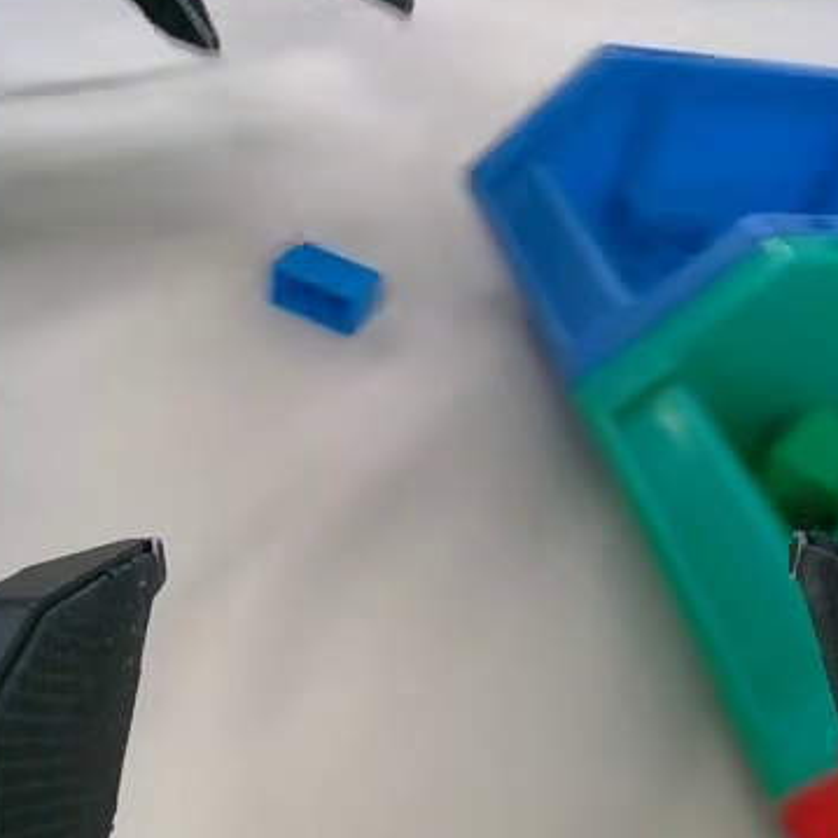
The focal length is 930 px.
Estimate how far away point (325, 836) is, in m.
0.183
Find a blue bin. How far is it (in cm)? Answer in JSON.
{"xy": [617, 197], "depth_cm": 33.1}
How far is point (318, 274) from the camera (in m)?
0.292
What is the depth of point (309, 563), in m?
0.231
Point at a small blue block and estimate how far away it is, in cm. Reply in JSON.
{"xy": [330, 290], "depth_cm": 28.9}
